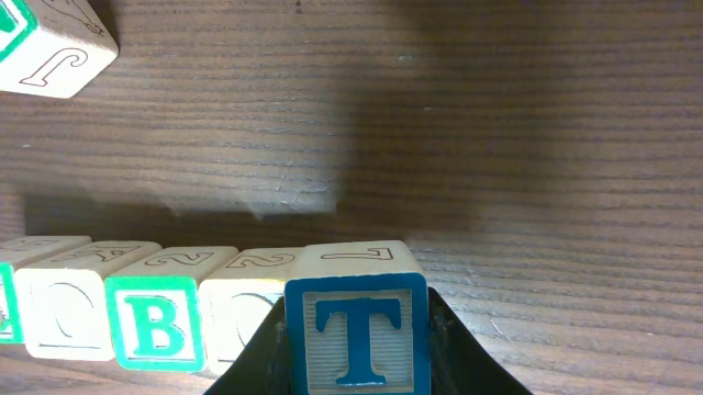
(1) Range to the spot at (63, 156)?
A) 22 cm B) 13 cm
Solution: B
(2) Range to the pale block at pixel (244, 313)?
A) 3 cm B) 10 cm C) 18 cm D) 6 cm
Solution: B
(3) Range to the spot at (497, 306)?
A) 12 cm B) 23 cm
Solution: A
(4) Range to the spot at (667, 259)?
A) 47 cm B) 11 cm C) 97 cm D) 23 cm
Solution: B
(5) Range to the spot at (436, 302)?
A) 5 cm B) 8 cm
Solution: B
